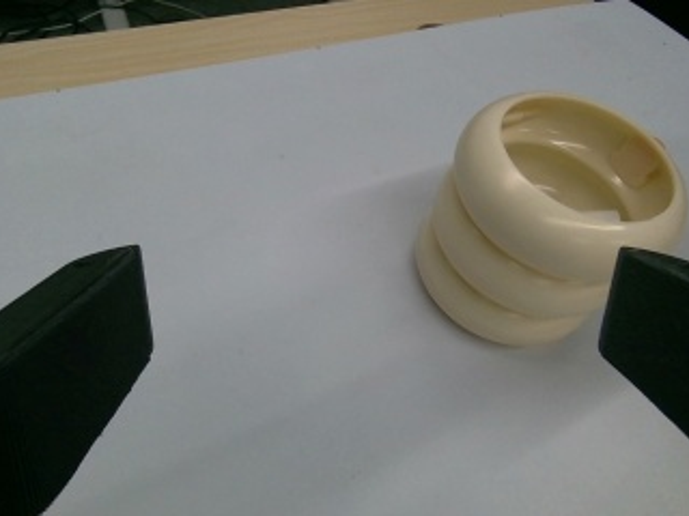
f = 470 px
Point [418, 364] and the pot at [558, 216]: which of them is farther from the lens? Answer in JSON.
Answer:
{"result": "point [418, 364]"}
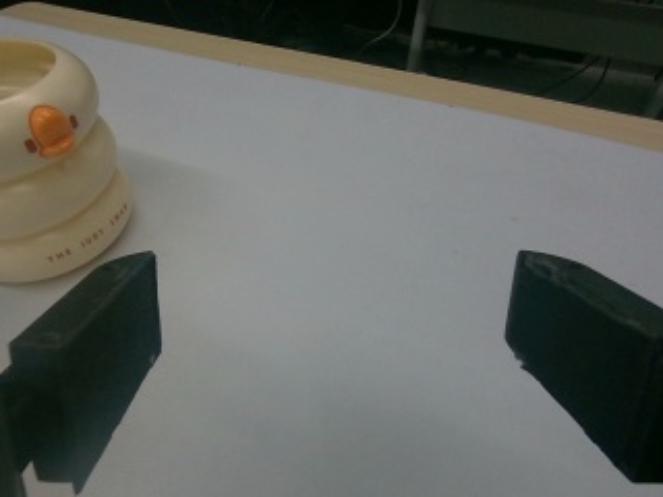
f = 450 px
Point [489, 382] and point [606, 127]: which of them is farther from the lens? Answer in JSON.
Answer:
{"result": "point [606, 127]"}
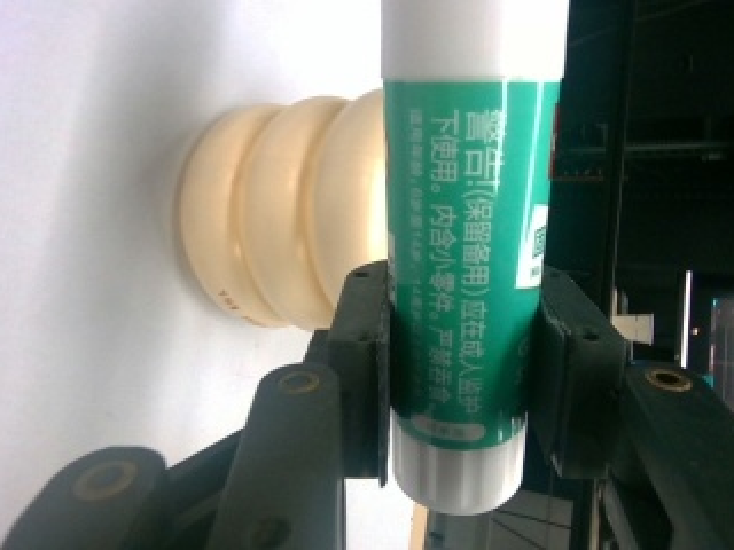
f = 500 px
The glue stick at [462, 287] and point [703, 308]: which of them is farther from the lens? Answer in JSON.
Answer:
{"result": "point [703, 308]"}
